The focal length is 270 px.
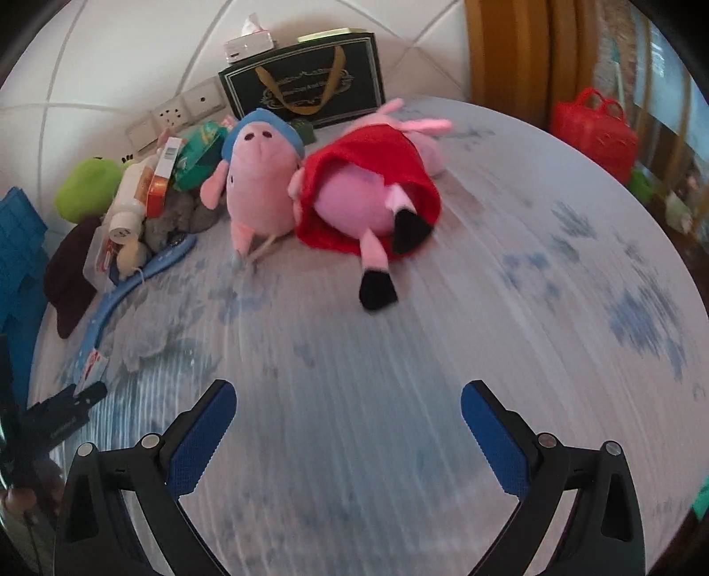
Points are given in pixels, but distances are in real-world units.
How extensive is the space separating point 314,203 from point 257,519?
22.3 centimetres

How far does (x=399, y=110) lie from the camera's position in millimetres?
445

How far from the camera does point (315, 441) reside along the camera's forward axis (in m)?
0.15

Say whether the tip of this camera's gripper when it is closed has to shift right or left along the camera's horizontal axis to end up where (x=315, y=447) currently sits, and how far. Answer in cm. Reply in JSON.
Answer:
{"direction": "left", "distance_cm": 2.2}

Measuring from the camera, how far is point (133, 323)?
0.24 m

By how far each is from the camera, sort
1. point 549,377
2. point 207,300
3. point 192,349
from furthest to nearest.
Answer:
point 207,300
point 192,349
point 549,377

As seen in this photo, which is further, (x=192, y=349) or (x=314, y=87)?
(x=314, y=87)

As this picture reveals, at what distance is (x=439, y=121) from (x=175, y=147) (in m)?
0.34

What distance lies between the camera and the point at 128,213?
0.23m

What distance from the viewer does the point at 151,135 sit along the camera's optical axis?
42.3 cm

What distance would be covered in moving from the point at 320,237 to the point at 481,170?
0.22 m

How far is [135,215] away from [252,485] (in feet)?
1.03

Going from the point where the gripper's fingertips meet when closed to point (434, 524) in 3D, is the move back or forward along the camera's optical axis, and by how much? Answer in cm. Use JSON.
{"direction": "back", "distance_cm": 2.2}

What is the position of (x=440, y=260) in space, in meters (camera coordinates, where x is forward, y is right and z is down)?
(0.210, 0.073, -0.033)

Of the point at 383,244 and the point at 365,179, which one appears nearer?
the point at 365,179

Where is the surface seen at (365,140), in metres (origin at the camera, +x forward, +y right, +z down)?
(0.163, 0.011, -0.110)

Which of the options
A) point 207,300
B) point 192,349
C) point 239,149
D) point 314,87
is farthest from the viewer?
point 314,87

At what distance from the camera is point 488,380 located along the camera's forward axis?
150 mm

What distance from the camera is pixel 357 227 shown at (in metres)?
0.20

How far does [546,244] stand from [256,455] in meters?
0.29

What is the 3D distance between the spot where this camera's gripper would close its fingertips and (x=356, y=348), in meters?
0.05

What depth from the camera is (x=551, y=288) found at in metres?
0.17

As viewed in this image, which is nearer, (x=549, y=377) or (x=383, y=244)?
(x=549, y=377)

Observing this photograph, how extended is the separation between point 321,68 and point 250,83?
12.6cm

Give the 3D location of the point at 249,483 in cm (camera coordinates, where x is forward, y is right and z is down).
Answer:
(13.7, -6.4, 11.6)

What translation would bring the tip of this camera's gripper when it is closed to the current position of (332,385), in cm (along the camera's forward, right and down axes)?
(3.9, -1.2, 1.7)

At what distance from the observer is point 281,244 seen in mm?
255
